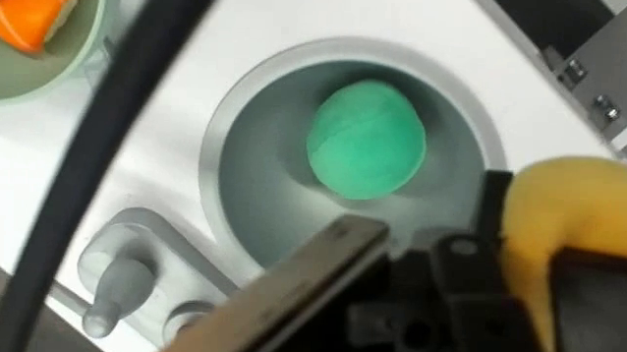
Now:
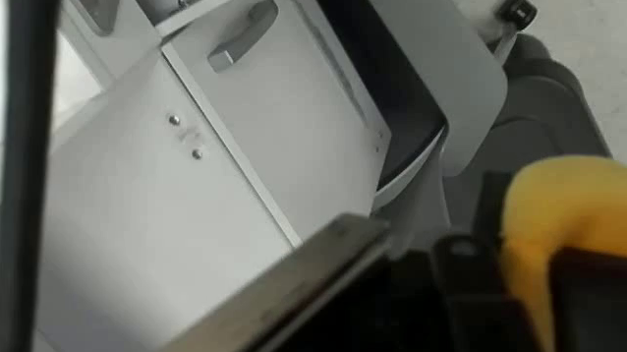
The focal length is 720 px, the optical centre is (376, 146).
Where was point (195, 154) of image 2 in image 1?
out of view
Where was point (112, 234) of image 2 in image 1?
out of view
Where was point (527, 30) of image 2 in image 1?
out of view
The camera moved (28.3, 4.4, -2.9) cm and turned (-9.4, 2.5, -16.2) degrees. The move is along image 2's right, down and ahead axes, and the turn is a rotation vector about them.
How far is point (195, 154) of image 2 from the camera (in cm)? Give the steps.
In image 1: out of view, so can't triangulate
Depth ≈ 53.6 cm
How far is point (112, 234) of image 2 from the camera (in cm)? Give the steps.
In image 1: out of view, so can't triangulate
Depth ≈ 58.0 cm
